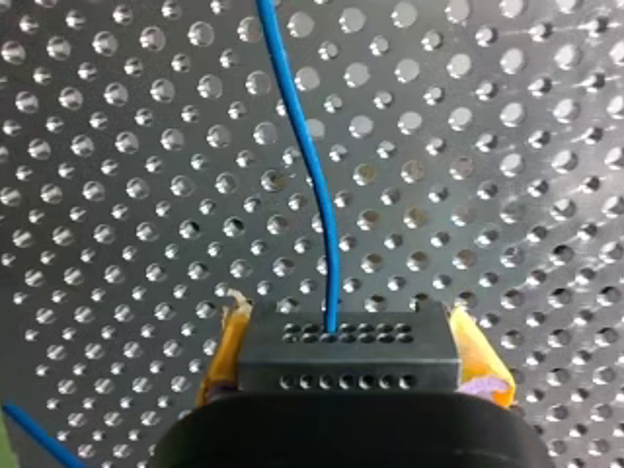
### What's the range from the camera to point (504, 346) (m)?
about 0.264 m

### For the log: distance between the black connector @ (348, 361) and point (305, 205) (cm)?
about 15.4 cm

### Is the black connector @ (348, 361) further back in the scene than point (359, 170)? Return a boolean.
false

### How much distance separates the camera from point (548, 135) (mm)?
about 231 mm

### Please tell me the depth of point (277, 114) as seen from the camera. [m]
about 0.242 m

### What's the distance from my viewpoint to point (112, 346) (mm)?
about 291 mm

